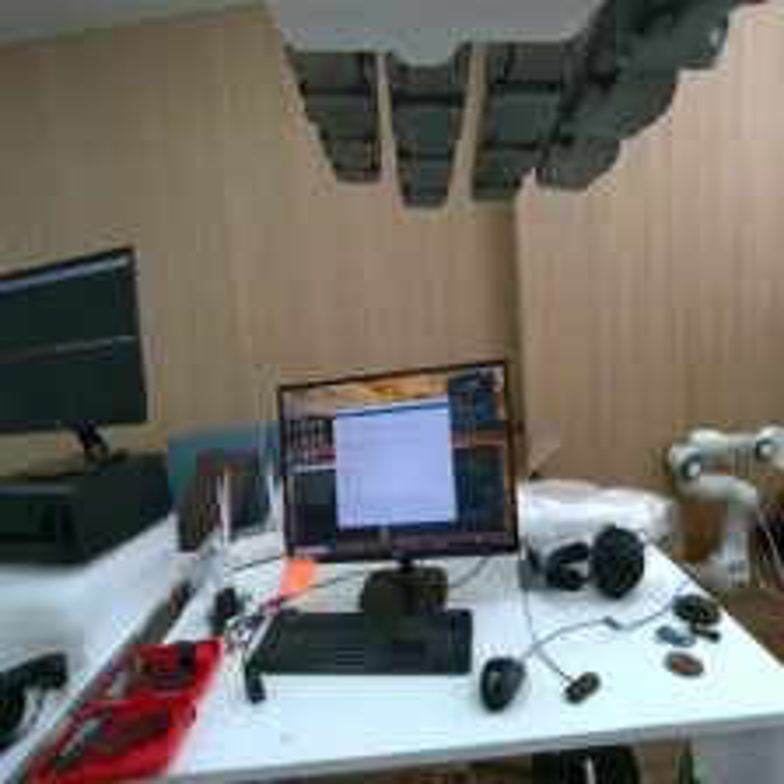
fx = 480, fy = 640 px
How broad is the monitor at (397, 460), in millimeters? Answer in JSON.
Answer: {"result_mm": 517}
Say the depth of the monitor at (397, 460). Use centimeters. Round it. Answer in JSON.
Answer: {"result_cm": 108}
